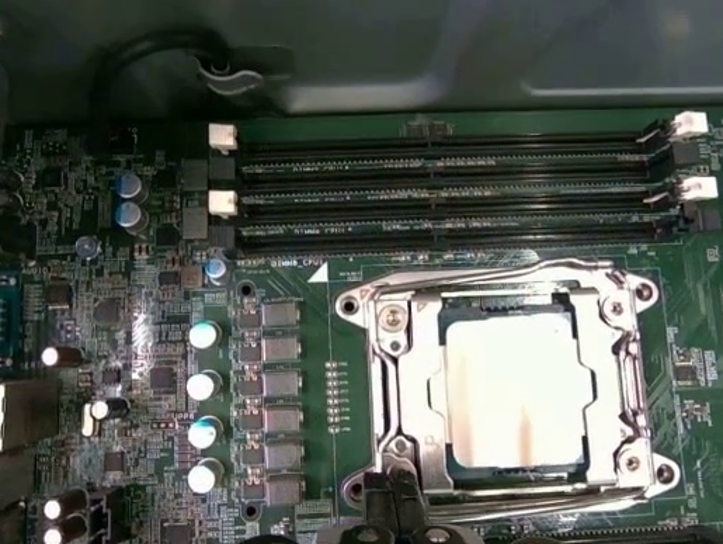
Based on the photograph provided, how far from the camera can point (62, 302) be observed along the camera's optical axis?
0.553ft

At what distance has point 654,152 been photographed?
0.587 ft

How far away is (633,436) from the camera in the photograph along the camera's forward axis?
0.547ft

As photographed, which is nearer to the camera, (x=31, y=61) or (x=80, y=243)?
(x=31, y=61)

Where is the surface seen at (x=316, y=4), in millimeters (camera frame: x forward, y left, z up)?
(135, 11, 65)

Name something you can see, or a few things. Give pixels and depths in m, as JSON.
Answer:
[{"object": "cover", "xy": [611, 367], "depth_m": 0.169}]

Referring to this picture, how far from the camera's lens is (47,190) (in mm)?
175

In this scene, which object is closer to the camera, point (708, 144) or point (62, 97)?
point (62, 97)

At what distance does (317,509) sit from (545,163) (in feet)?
0.426

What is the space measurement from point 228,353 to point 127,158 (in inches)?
2.81

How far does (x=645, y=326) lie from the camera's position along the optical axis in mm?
178

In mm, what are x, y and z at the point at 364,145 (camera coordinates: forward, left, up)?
(181, -1, 41)

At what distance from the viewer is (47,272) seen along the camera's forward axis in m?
0.171

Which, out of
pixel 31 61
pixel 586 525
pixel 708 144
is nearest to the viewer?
pixel 31 61

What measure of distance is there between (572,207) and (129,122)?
0.146m

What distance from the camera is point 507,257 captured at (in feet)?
0.580

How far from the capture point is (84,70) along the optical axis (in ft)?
0.500

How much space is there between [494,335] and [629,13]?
0.303 feet
